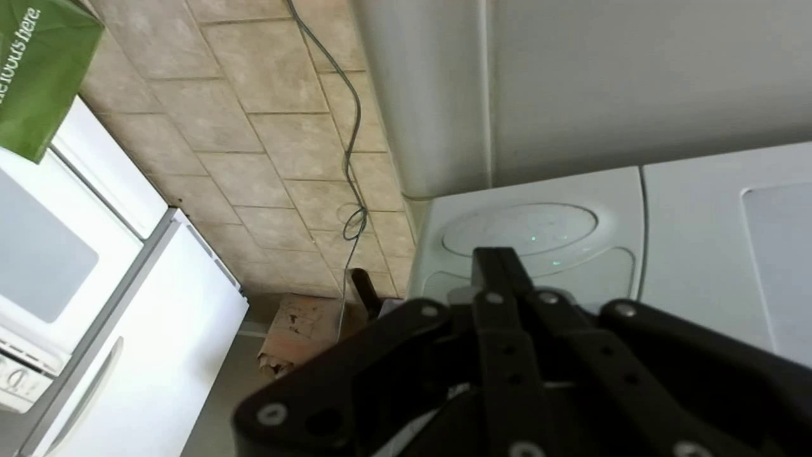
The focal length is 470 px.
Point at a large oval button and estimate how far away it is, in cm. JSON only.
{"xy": [536, 227], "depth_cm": 19.0}
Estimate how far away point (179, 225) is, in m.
2.119
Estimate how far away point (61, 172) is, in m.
1.585
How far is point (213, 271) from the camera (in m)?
2.381
